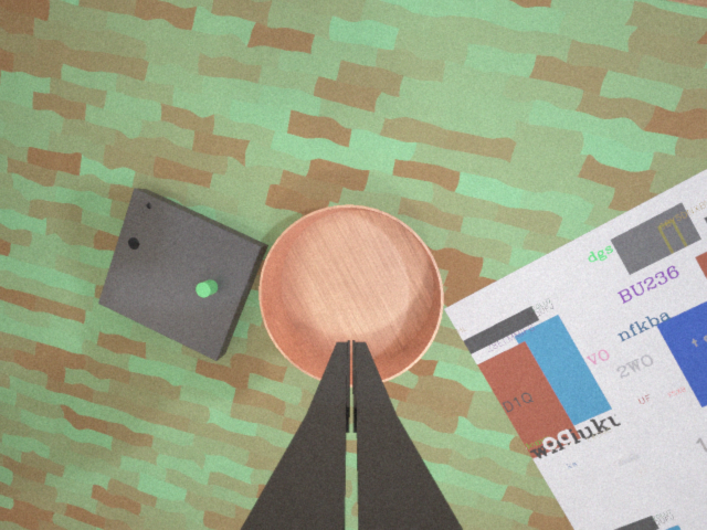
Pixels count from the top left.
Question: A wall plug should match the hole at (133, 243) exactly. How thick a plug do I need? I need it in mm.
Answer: 10mm

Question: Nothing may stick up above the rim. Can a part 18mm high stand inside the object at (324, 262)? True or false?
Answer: True

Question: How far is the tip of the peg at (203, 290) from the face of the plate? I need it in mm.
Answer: 12mm

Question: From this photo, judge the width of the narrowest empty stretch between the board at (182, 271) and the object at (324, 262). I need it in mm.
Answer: 15mm

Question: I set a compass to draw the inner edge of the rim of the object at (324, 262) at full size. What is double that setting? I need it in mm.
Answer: 122mm

